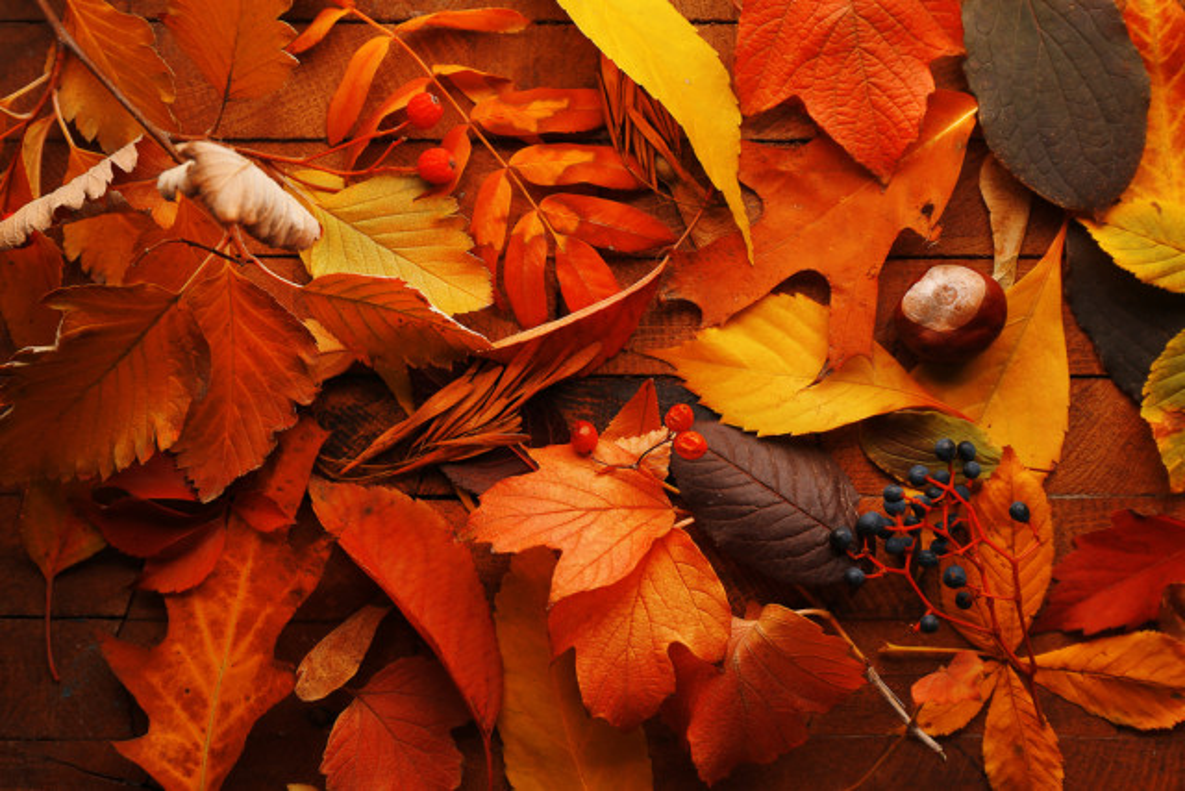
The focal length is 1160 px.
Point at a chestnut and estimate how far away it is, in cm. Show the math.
Position in the image: (950, 313)
Endpoints: (897, 332), (1002, 295)
Size in pixels = sqrt((1002 - 897)^2 + (332 - 295)^2) = 111 px
Real size ≈ 3.0 cm
Distance from the camera = focal length * real size / size in pixels = 1160 * 3.0 / 111 = 31.4 cm
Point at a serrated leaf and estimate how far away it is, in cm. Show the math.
Position in the image: (399, 241)
Endpoints: (313, 206), (489, 282)
Size in pixels = sqrt((489 - 313)^2 + (282 - 206)^2) = 192 px
Real size ≈ 5.2 cm
Distance from the camera = focal length * real size / size in pixels = 1160 * 5.2 / 192 = 31.4 cm
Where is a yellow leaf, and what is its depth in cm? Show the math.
Position in the image: (789, 369)
Endpoints: (656, 354), (948, 410)
Size in pixels = sqrt((948 - 656)^2 + (410 - 354)^2) = 297 px
Real size ≈ 8.3 cm
Distance from the camera = focal length * real size / size in pixels = 1160 * 8.3 / 297 = 32.4 cm
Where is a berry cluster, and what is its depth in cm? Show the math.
Position in the image: (926, 530)
Endpoints: (858, 586), (978, 464)
Size in pixels = sqrt((978 - 858)^2 + (586 - 464)^2) = 171 px
Real size ≈ 4.7 cm
Distance from the camera = focal length * real size / size in pixels = 1160 * 4.7 / 171 = 31.9 cm
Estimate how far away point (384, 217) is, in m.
0.316
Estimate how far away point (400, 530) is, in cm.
31.4
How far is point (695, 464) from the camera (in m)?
0.310
